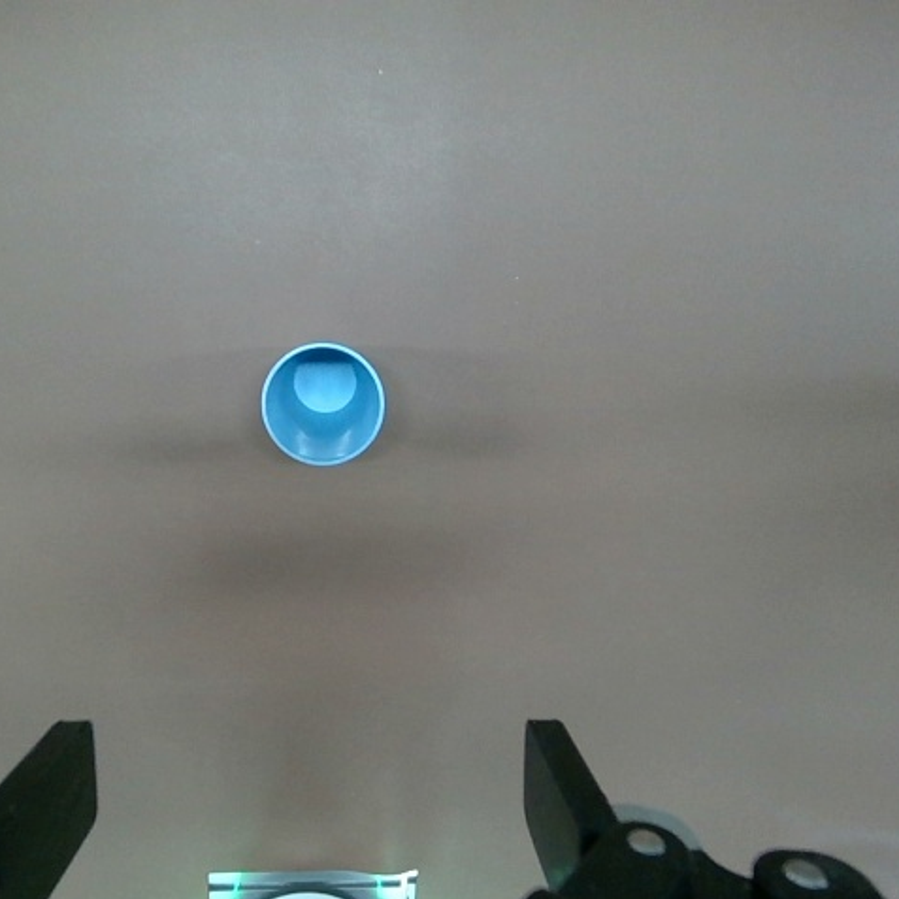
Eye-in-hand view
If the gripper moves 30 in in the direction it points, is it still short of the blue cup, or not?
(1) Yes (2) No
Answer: 2
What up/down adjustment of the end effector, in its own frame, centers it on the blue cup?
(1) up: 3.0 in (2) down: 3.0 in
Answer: 1
